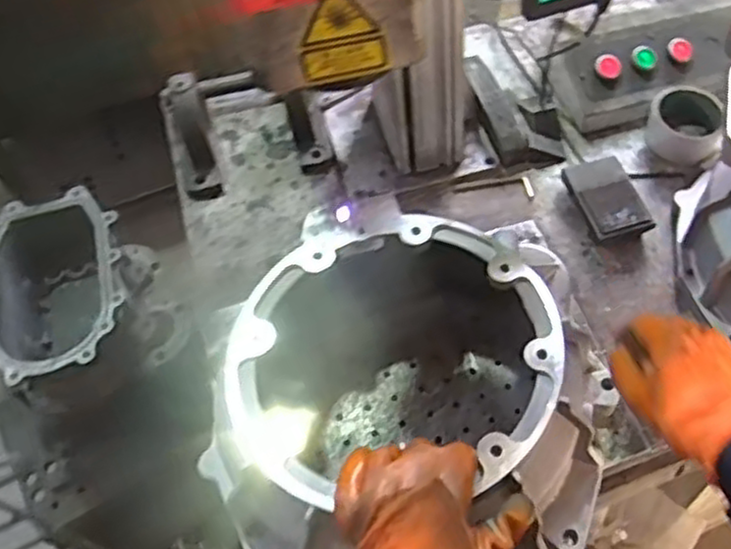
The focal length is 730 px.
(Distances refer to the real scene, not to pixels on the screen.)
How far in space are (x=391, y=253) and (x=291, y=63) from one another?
33.3 cm

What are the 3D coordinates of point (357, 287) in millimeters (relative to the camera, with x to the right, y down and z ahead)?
(-3, 11, 720)

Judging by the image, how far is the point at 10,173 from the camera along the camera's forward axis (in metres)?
1.66

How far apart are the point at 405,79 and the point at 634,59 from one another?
0.32m

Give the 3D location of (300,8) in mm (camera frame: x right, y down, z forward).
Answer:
(-30, -133, 369)

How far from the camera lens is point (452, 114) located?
2.500 ft

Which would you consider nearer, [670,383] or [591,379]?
[670,383]

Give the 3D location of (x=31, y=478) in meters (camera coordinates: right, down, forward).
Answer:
(-0.463, 0.290, 1.209)

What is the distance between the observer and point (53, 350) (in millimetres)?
1128

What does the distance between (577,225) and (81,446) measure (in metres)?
0.83

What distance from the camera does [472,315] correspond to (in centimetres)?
70.6

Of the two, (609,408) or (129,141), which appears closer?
(609,408)

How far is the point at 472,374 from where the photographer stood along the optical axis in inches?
26.99

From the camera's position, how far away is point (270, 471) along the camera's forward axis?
21.02 inches

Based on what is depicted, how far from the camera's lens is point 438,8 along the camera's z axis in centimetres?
64.1

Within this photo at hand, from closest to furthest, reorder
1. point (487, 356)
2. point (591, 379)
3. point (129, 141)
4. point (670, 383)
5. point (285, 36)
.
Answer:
point (285, 36) → point (670, 383) → point (591, 379) → point (487, 356) → point (129, 141)

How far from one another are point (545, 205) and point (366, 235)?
0.848 ft

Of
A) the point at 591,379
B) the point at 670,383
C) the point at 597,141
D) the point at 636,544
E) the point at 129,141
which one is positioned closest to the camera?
the point at 670,383

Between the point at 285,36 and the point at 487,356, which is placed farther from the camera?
the point at 487,356

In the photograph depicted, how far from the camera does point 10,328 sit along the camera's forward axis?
107.7 centimetres

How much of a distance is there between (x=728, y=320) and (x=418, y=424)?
0.31 metres

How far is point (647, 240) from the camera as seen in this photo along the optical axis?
2.495 ft

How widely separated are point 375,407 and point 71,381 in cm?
51.5
